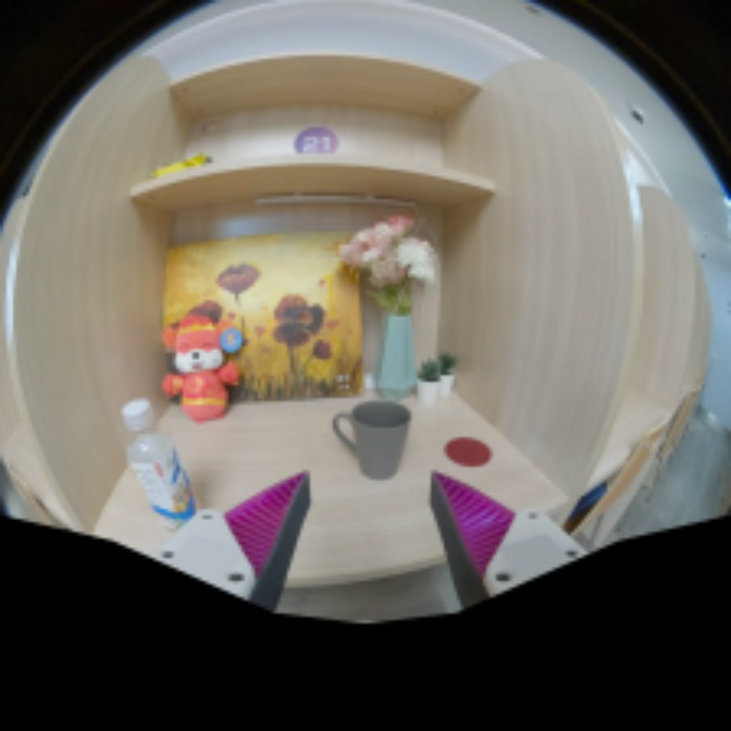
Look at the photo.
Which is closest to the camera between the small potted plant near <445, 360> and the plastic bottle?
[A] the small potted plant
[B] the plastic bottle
B
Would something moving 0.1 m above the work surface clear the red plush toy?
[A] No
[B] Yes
A
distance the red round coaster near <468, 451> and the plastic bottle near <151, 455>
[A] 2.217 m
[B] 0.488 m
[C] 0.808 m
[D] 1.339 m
B
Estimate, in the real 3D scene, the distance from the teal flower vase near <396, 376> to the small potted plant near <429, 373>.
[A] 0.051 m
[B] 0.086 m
B
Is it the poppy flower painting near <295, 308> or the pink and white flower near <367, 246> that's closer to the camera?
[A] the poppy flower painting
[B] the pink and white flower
B
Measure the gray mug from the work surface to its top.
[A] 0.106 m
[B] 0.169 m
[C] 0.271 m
A
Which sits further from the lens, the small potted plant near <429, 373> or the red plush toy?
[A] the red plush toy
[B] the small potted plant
B
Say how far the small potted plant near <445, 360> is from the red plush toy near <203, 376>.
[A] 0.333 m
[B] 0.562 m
B
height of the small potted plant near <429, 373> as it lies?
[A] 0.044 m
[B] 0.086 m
B
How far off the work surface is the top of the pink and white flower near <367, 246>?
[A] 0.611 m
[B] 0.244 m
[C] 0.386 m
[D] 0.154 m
C
